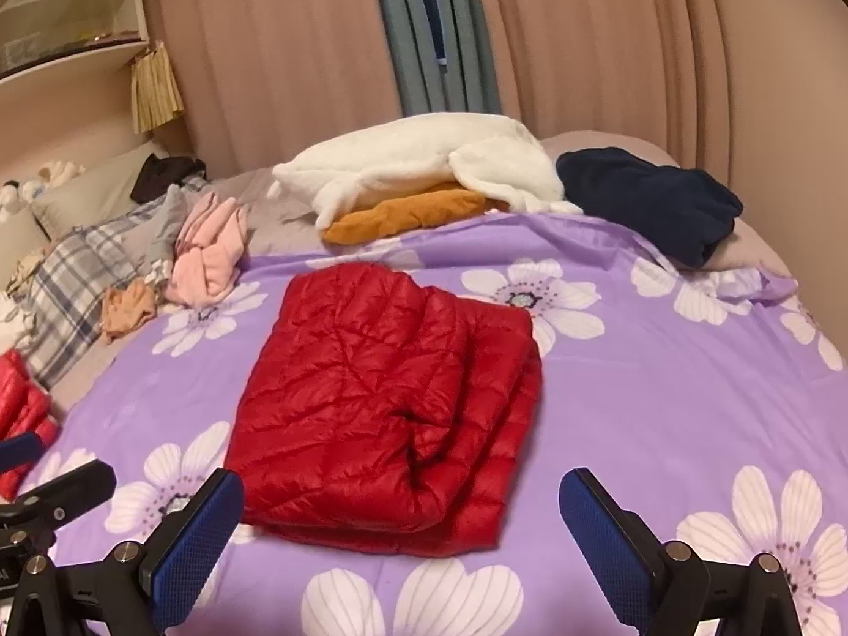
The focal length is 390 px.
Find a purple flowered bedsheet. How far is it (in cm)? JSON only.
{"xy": [703, 396], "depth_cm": 30.0}
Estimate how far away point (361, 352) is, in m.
0.26
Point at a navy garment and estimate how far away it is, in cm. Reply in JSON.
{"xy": [683, 212], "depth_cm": 40.5}
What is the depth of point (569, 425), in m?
0.31
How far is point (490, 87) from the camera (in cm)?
90.6
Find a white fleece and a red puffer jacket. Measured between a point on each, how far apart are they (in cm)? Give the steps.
White fleece: pixel (363, 167), depth ≈ 58.5 cm
Red puffer jacket: pixel (383, 413), depth ≈ 23.0 cm
Gap in the image plane ≈ 36.2 cm
Depth gap = 58.5 - 23.0 = 35.5 cm
Total distance = √(gap in the image plane² + depth gap²) = √(36.2² + 35.5²) = 50.7 cm
